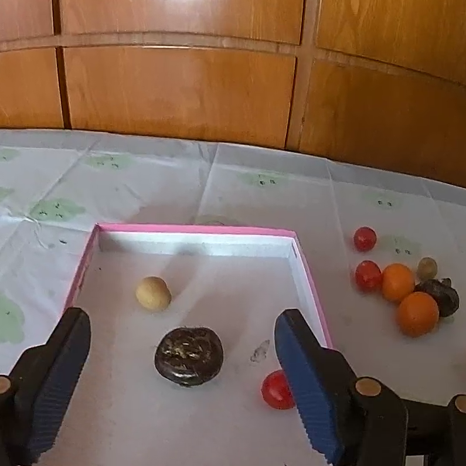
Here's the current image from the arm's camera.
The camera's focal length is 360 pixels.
Should someone behind the camera, looking the same way, grab the small tan round fruit at (153, 295) with their right or left hand to avoid reaching across their body?
Left
To pan the camera from the dark wrinkled fruit at (189, 356) toward the red fruit at (367, 274), which way should it not turn, left or right?
Left
If a cover slid in from the right edge of the image, would the red fruit at (367, 274) be hidden before or after the small tan round fruit at (153, 295)?
Before
